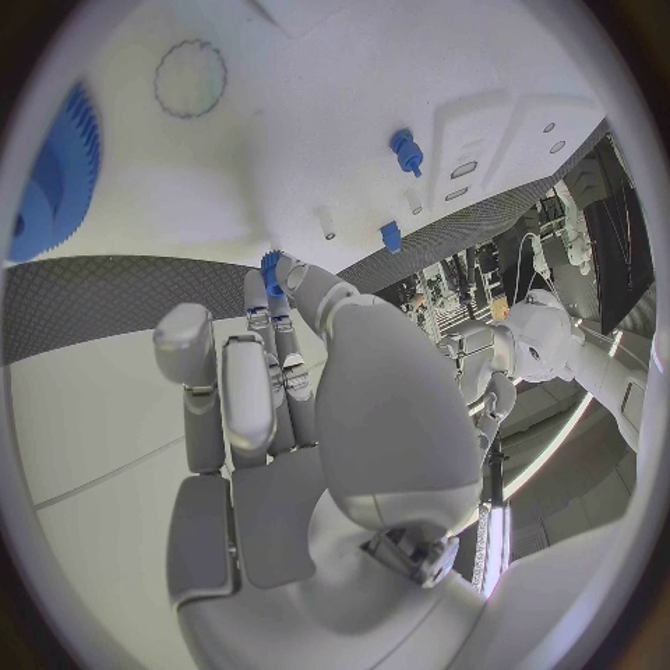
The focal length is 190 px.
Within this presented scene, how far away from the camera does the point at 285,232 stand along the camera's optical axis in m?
0.137

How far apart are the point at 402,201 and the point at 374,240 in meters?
0.071

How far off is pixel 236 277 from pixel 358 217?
0.127 m

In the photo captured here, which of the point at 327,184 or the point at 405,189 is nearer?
the point at 327,184

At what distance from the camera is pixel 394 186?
0.125 meters

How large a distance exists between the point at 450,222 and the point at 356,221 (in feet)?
0.610

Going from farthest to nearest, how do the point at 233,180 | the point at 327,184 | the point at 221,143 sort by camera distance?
the point at 327,184 → the point at 233,180 → the point at 221,143

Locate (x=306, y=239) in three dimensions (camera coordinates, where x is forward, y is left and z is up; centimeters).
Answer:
(16.0, 2.0, 6.8)

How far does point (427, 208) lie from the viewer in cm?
17.1

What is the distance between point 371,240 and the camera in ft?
0.708

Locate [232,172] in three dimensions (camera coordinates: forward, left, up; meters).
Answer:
(0.069, 0.045, 0.061)

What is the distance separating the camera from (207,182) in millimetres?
66

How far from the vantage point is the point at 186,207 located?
0.235ft

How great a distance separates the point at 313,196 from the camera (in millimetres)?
110

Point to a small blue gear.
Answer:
(271,267)

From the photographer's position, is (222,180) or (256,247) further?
(256,247)

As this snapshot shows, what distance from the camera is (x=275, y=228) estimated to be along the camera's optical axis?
0.414 ft
